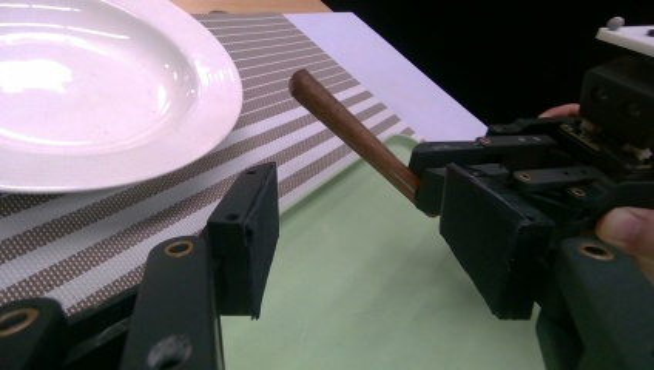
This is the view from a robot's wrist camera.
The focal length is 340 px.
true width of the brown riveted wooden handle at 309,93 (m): 0.01
